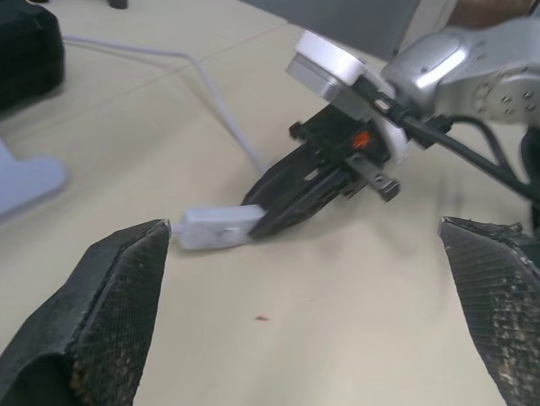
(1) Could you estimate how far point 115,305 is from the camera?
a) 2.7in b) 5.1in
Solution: a
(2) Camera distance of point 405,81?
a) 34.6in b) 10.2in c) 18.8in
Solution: b
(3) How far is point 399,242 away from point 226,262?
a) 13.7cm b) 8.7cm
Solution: a
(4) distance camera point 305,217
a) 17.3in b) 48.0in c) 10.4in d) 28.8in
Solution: c
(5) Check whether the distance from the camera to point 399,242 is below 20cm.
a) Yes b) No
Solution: b
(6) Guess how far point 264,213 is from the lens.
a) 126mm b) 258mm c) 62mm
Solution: b
